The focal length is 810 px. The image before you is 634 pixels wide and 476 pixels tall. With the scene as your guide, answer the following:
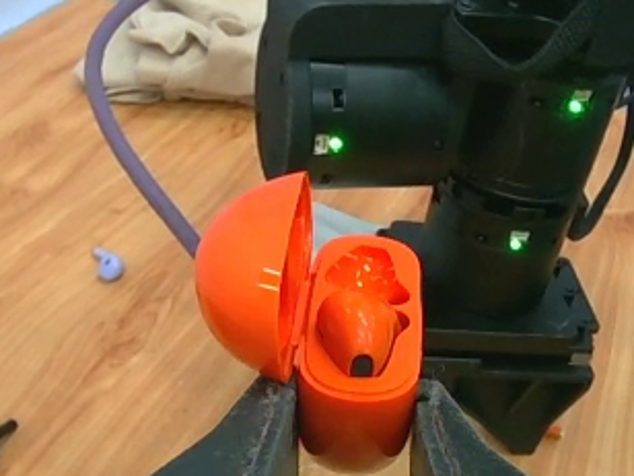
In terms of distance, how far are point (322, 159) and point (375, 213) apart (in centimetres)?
30.9

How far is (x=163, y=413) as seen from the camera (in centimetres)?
42.1

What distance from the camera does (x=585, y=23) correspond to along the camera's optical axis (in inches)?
9.31

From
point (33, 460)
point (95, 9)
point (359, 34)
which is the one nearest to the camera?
point (359, 34)

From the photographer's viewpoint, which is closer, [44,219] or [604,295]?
[604,295]

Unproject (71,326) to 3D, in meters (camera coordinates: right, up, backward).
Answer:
(-0.143, -0.052, -0.473)

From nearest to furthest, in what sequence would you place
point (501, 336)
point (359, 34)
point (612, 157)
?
1. point (359, 34)
2. point (501, 336)
3. point (612, 157)

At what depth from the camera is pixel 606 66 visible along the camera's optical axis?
0.257 meters

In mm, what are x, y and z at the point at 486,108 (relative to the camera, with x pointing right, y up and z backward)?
(58, 44, -273)

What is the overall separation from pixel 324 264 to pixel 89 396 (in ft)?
1.050

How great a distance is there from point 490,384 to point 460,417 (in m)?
0.247

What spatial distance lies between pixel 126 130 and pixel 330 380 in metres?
0.555

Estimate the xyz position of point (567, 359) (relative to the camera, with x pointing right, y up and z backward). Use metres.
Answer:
(0.106, -0.052, -0.334)

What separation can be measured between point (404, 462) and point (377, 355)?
0.931 ft

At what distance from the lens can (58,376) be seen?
17.43 inches

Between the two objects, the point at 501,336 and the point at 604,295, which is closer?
the point at 501,336

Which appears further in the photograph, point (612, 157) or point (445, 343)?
point (612, 157)

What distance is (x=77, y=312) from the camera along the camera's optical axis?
0.483 m

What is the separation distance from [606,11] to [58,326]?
13.98 inches

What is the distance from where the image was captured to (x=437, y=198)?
0.313m

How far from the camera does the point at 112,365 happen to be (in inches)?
17.64

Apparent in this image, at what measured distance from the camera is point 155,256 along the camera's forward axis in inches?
20.63

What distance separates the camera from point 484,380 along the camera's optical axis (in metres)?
0.351
